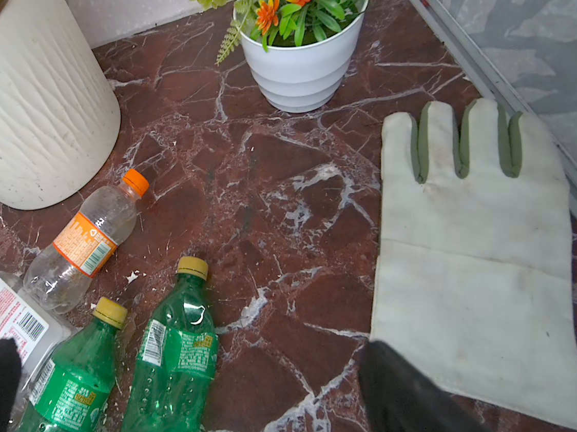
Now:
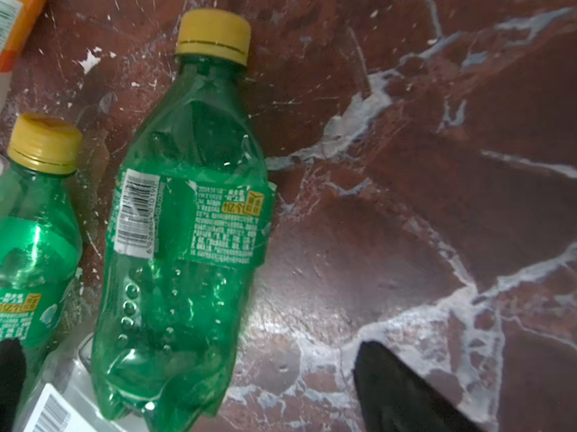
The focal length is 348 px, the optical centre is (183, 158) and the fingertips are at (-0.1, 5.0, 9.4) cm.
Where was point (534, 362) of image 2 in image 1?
out of view
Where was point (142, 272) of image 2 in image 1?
[155, 373]
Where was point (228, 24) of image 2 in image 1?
[199, 263]
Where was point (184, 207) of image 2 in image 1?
[175, 344]
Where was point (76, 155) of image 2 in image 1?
[124, 319]
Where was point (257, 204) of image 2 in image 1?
[209, 342]
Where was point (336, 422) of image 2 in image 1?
out of view
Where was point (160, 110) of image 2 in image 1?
[168, 297]
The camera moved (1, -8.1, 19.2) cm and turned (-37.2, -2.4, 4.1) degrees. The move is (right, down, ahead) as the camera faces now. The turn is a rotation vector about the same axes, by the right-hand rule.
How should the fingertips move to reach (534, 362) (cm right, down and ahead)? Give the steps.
Same point in image 1: out of view, so can't triangulate
Depth ≈ 13.1 cm
Right of the camera ≈ 13.3 cm
Down from the camera ≈ 7.2 cm
From the fingertips = (right, down, depth) − fingertips = (13.3, 7.2, 13.1) − (-0.1, 5.0, 9.4) = (13.4, 2.2, 3.7) cm
Would closing now pinch that exact spot? no
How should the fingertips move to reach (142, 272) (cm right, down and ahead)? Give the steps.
Same point in image 1: (155, 373)
Lens distortion: small, but non-square pixels can throw off triangulation
Depth ≈ 13.5 cm
Right of the camera ≈ -1.6 cm
Down from the camera ≈ 4.1 cm
From the fingertips = (right, down, depth) − fingertips = (-1.6, 4.1, 13.5) − (-0.1, 5.0, 9.4) = (-1.5, -0.9, 4.1) cm
Would closing now pinch that exact spot? no
